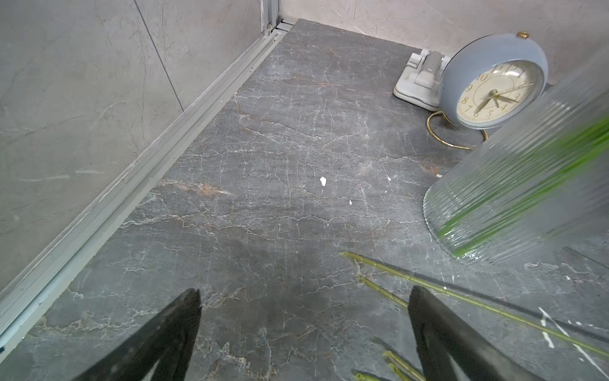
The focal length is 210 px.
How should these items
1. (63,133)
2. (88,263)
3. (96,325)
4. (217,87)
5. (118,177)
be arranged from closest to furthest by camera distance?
(96,325), (88,263), (63,133), (118,177), (217,87)

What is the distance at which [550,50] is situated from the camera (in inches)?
14.02

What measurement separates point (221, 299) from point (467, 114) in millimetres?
305

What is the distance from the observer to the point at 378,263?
0.181 m

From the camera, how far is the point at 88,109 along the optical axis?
8.18 inches

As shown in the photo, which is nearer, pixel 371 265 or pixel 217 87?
pixel 371 265

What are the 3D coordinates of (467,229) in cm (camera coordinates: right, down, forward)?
(13.0, 3.5, 16.9)

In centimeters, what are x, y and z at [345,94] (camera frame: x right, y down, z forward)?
(5.9, -11.7, 30.3)

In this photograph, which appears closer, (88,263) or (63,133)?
(88,263)

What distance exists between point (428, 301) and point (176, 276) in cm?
17.1

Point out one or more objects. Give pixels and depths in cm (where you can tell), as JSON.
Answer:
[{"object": "grey clock", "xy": [494, 83], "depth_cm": 21.7}, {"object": "clear ribbed vase", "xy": [514, 197]}]

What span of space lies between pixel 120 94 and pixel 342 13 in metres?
0.403

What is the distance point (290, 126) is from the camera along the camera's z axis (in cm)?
26.0

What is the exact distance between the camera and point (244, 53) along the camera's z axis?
0.424 m

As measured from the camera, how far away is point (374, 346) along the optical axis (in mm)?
150

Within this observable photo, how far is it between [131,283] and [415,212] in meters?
0.249

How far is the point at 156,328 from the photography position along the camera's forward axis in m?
0.071

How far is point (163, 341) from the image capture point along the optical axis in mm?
73
